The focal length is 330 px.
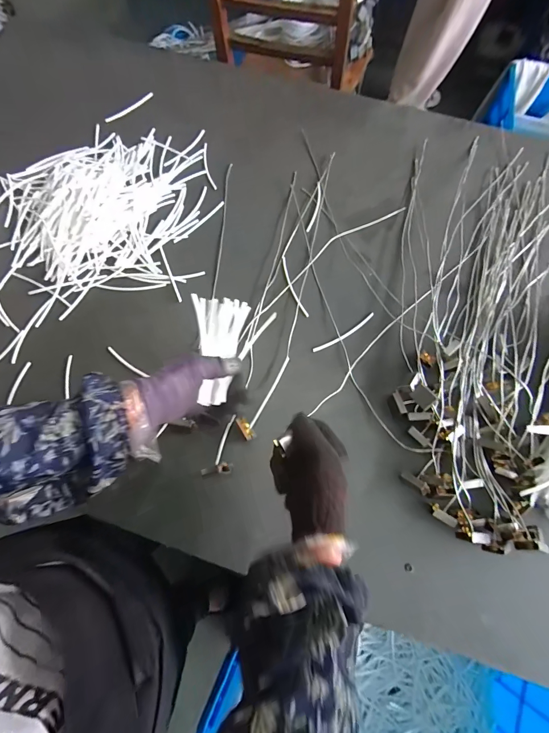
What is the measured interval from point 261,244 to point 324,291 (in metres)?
0.151

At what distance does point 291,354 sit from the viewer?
1.783 ft

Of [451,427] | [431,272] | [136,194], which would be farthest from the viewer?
[136,194]

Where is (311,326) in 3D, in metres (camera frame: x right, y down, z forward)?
(0.061, -0.067, 0.558)

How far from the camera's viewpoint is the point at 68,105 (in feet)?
2.832

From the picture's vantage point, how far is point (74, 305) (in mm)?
562

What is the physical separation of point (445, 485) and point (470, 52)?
2.326 metres

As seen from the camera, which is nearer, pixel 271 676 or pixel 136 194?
pixel 271 676

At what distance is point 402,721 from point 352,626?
0.490 metres

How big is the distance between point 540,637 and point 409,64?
211.0 centimetres

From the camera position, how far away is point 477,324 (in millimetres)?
540

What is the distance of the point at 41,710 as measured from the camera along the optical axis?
17.2 cm

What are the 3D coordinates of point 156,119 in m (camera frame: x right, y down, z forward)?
(-0.254, -0.529, 0.716)

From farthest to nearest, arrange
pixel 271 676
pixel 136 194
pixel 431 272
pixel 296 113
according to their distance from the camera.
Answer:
pixel 296 113 → pixel 136 194 → pixel 431 272 → pixel 271 676

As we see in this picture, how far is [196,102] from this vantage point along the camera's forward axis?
0.740 m

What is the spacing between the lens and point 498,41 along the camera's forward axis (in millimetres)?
1627

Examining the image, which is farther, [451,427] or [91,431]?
[451,427]

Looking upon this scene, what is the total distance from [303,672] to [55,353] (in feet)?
1.742

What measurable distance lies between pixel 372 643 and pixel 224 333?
66.0cm

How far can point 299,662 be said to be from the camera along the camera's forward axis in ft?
0.892

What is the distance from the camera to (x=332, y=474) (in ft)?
1.151

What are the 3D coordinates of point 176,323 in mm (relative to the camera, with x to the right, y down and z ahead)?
(-164, -72, 556)

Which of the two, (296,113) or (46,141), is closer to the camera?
(296,113)
